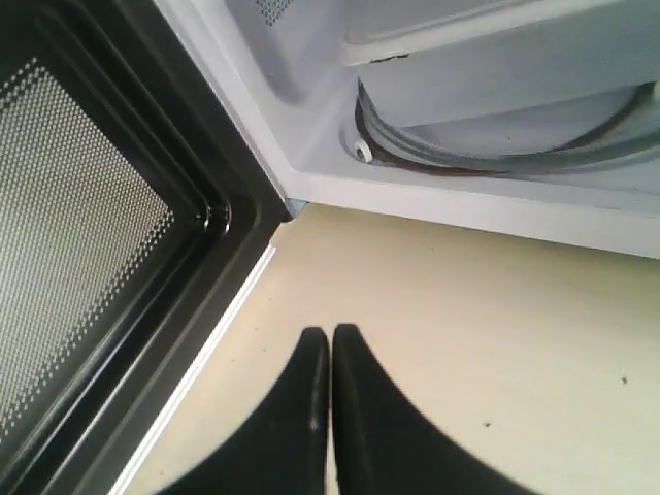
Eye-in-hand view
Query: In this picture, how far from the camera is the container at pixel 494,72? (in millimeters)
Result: Close to 267 mm.
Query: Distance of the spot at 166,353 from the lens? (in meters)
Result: About 0.291 m.
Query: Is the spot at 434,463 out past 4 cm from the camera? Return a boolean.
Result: true
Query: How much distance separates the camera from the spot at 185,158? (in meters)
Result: It's 0.299 m away.
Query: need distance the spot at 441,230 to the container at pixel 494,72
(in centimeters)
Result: roughly 10.4 cm
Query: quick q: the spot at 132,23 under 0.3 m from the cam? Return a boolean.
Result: true
